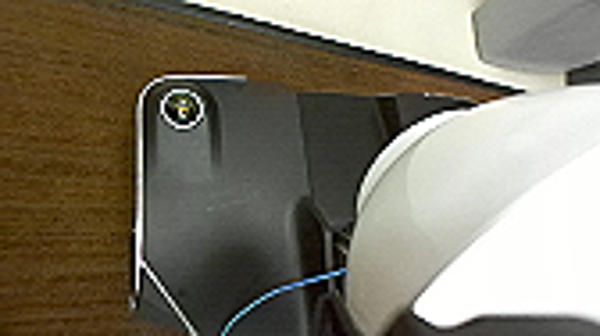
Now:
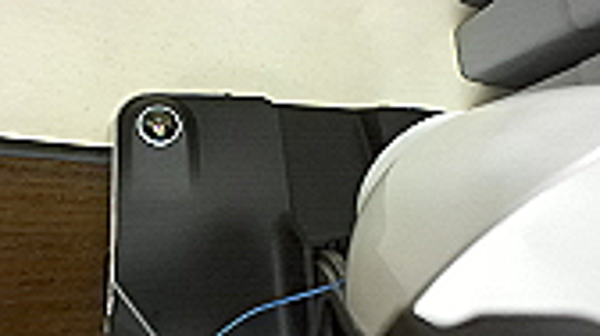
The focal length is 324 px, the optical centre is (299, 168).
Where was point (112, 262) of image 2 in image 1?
[139, 240]
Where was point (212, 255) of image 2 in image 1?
[234, 236]
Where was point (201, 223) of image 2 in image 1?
[223, 205]
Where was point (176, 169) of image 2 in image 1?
[199, 152]
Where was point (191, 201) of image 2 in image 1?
[213, 184]
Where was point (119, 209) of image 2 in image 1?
[144, 190]
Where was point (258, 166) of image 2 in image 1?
[278, 150]
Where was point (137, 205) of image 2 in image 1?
[161, 186]
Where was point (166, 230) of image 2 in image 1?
[189, 211]
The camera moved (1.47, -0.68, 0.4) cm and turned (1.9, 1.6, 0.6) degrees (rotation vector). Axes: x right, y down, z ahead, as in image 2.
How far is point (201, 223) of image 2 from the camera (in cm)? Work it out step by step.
In image 1: (223, 205)
Lens distortion: small
With the camera's turn undone = (223, 205) rotated by (-1.9, -1.6, -0.6) degrees = (213, 217)
Disparity in x = 213 − 201 = 12 px
Pixels from centre = 213 − 299 = -86 px
Depth = (focal length × move right − pixels from centre × move ahead) / disparity = (324 × 1.47 − (-86) × 0.4) / 12 = (476.28 − (-34.4)) / 12 = 510.68 / 12 = 42.6 cm
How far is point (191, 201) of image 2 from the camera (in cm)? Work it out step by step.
In image 1: (213, 184)
Lens distortion: small
With the camera's turn undone = (213, 184) rotated by (-1.9, -1.6, -0.6) degrees = (203, 196)
Disparity in x = 203 − 191 = 12 px
Pixels from centre = 203 − 299 = -96 px
Depth = (focal length × move right − pixels from centre × move ahead) / disparity = (324 × 1.47 − (-96) × 0.4) / 12 = (476.28 − (-38.4)) / 12 = 514.68 / 12 = 42.9 cm
